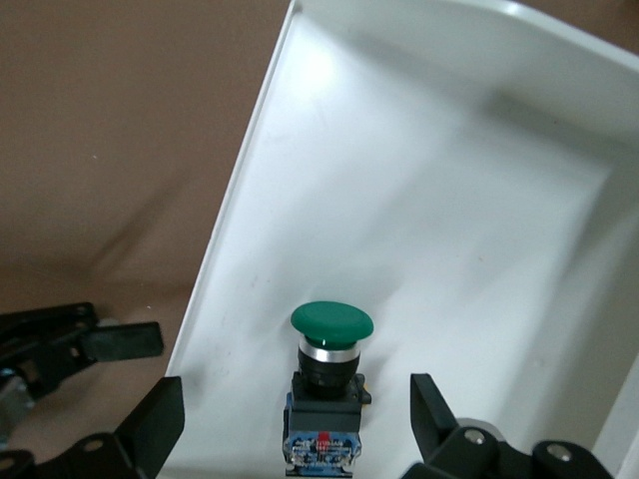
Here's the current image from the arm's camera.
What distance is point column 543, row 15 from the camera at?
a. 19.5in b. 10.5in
b
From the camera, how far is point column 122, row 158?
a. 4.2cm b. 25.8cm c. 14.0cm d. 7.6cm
b
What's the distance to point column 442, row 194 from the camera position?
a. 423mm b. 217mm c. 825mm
b
